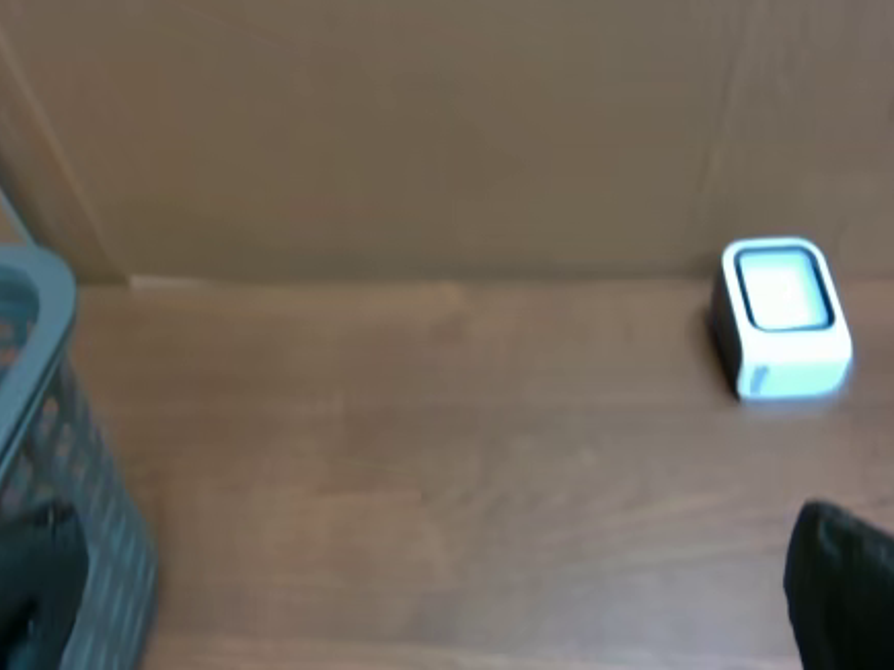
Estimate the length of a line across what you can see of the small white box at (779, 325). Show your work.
True span ~ 14.4 cm
Edge pixels: (758, 238), (798, 398)
Span in pixels = sqrt((798 - 758)**2 + (398 - 238)**2) = 165 px
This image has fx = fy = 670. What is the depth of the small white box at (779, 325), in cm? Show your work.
Depth = focal length * true span / span in pixels = 670 * 14.4 / 165 = 58.5 cm
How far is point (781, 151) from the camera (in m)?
0.605
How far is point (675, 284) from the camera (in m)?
0.706
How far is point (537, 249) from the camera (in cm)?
71.9
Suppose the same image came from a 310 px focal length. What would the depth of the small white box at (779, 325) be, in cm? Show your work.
Depth = focal length * true span / span in pixels = 310 * 14.4 / 165 = 27.1 cm
